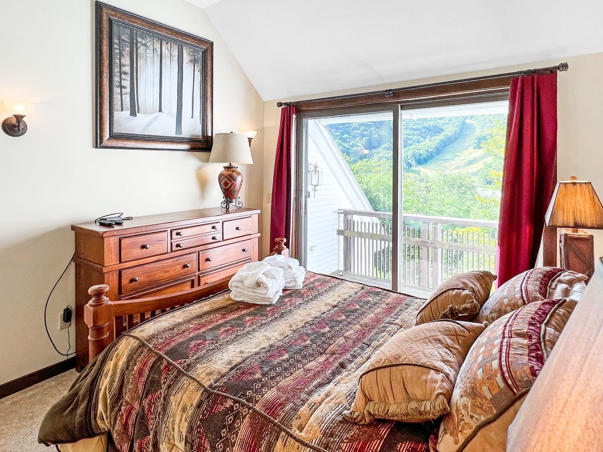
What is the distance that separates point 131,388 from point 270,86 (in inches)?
133

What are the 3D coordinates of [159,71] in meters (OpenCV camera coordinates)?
(-1.20, -1.30, 3.18)

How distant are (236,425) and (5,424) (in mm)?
1863

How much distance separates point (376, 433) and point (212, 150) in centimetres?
296

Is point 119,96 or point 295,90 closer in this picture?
point 119,96

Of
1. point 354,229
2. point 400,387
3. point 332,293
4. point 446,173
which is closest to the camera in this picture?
point 400,387

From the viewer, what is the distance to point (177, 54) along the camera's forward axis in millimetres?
3318

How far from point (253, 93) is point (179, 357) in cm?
333

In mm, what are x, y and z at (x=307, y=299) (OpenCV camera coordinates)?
(35, 422, 2179)

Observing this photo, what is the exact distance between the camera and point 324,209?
417cm

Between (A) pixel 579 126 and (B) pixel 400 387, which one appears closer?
(B) pixel 400 387

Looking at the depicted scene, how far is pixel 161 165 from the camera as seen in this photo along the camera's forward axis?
3.31 meters

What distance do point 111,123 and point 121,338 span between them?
189 centimetres

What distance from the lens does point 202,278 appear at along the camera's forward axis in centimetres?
314

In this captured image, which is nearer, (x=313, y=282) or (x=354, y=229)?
(x=313, y=282)

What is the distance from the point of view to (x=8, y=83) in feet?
7.82

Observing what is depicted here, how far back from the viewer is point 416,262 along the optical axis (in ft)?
12.1

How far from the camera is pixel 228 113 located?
12.7 ft

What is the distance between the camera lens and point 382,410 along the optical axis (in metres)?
1.07

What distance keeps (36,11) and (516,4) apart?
124 inches

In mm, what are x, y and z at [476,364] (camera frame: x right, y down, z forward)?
(461, 367, 999)

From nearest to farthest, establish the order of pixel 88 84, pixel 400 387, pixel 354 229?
pixel 400 387
pixel 88 84
pixel 354 229

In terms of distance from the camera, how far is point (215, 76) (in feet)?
12.2
